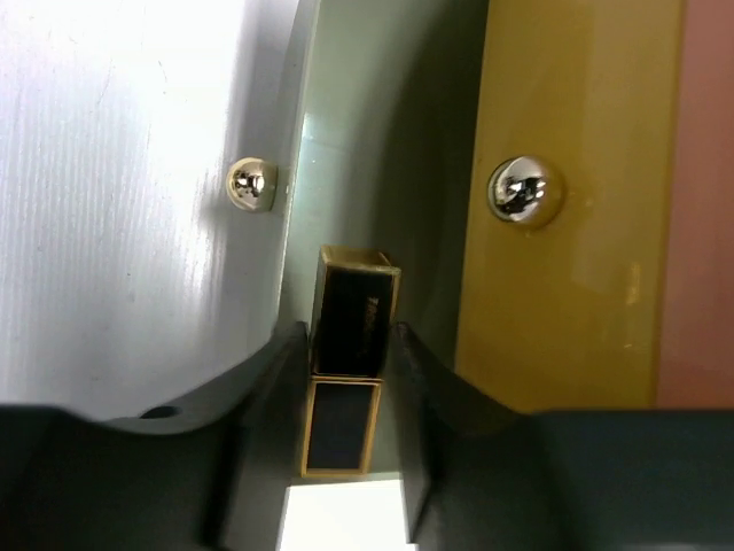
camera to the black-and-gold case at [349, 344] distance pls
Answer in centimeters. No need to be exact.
14 cm
